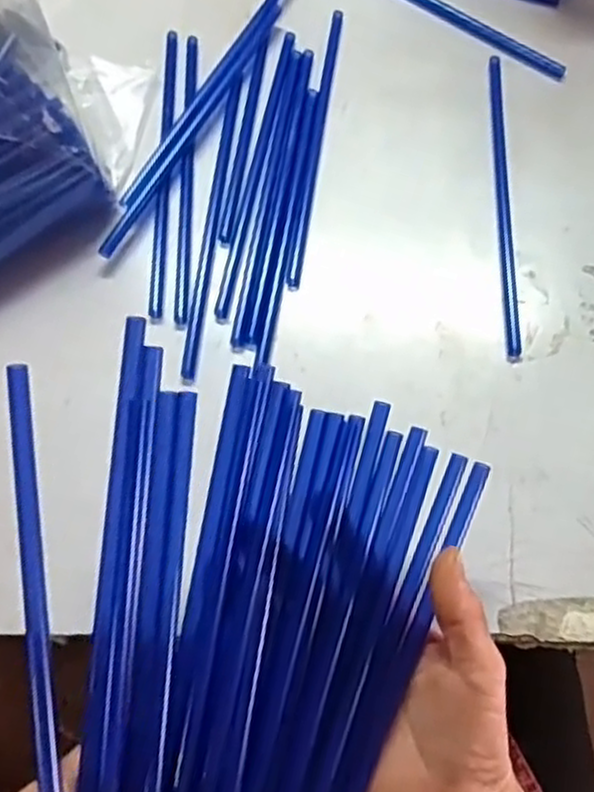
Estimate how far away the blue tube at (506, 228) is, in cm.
51.0
